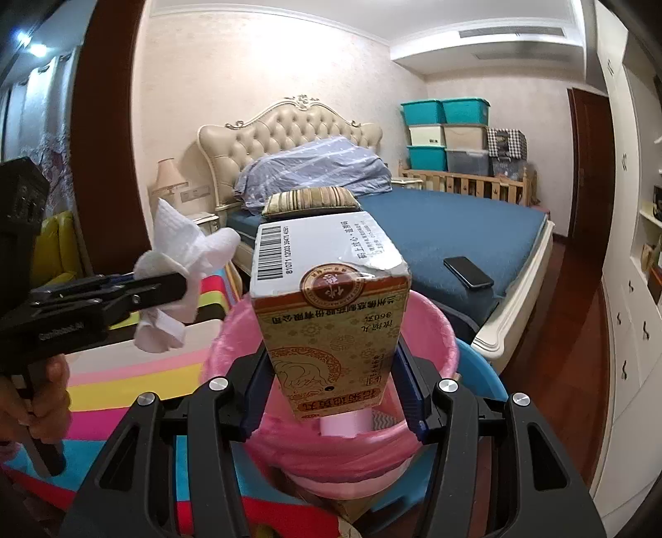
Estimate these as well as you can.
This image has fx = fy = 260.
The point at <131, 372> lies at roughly 8 inches from the camera.
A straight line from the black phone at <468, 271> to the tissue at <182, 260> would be 26 inches long.
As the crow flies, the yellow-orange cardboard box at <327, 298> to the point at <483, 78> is 172 inches.
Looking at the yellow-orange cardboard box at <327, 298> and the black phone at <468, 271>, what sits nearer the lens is the yellow-orange cardboard box.
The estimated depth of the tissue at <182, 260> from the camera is 6 inches.
